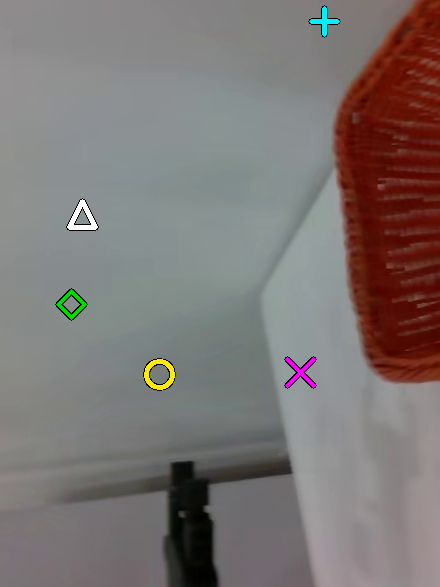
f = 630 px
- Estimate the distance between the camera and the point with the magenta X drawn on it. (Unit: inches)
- It's roughly 32.3 inches from the lens.
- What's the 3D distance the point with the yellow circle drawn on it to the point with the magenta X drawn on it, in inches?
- Roughly 14.3 inches.
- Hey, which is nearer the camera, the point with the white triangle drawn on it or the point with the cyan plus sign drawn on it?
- The point with the cyan plus sign drawn on it is the nearer one.
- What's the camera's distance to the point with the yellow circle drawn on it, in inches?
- The depth is 43.8 inches.
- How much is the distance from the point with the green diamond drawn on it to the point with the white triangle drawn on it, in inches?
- Somewhere around 8.0 inches.
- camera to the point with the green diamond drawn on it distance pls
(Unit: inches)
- 33.5 inches or so.
